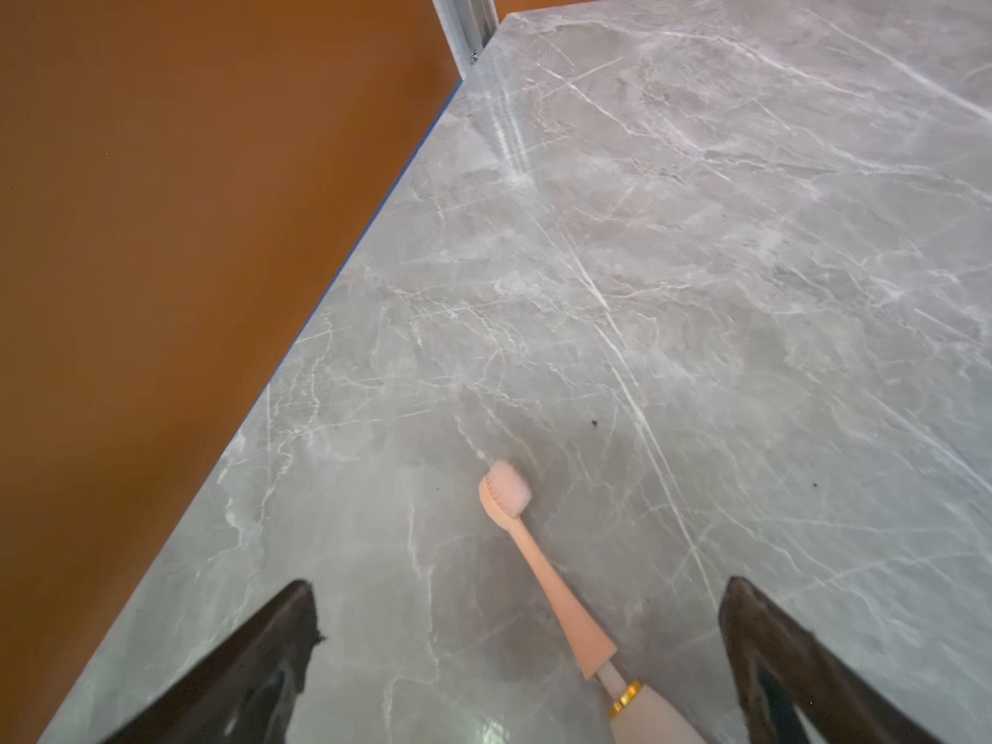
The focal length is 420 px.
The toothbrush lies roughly 7.9 cm from the fingertips.
